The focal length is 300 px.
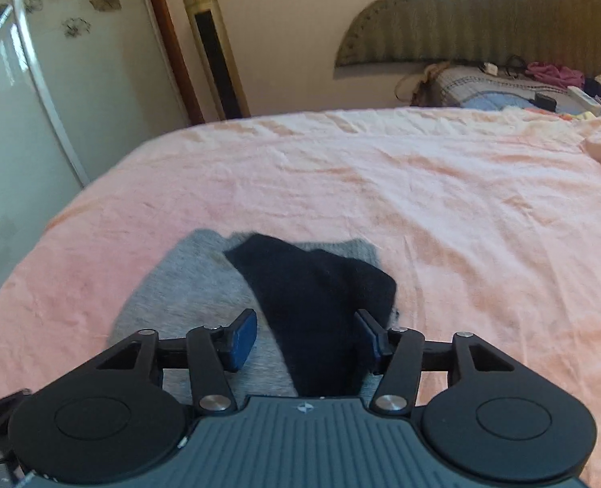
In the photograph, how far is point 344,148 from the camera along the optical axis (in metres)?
0.408

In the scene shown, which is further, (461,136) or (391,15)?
(391,15)

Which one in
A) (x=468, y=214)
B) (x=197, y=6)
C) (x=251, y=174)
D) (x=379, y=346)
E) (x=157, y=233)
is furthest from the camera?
(x=197, y=6)

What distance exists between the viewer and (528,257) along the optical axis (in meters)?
0.200

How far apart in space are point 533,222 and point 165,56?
1551mm

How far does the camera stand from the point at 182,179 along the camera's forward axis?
17.67 inches

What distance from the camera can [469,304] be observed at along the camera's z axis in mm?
190

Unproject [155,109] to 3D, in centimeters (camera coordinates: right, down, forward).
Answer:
(-65.5, -60.5, 114.1)

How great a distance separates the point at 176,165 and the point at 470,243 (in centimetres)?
48.9

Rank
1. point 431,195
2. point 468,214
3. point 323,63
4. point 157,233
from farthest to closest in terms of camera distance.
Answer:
point 323,63
point 157,233
point 431,195
point 468,214

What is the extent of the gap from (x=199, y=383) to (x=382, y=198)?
0.276m

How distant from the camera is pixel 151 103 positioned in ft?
3.623

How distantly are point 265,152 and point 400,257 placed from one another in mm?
299

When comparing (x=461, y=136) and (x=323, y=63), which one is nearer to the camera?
(x=461, y=136)

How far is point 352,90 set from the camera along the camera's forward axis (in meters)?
1.169

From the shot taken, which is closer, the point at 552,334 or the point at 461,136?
the point at 552,334

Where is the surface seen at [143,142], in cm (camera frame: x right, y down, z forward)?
(-66.2, -43.0, 108.7)

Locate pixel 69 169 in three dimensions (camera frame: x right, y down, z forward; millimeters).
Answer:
(-728, -238, 714)

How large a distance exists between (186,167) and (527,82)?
3.623 feet

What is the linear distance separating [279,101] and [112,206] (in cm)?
103.8

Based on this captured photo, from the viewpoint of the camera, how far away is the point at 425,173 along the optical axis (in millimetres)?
328

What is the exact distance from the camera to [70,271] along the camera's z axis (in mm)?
332

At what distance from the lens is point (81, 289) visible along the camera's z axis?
0.297 meters
